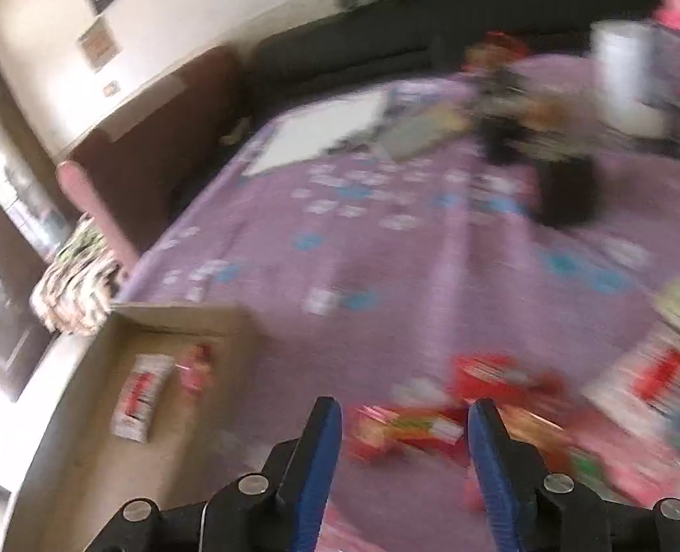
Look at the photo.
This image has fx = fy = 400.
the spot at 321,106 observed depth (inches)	25
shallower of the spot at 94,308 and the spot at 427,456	spot at 427,456
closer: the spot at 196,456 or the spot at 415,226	spot at 196,456
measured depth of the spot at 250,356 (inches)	11
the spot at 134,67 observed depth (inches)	76
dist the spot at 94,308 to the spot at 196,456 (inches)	74
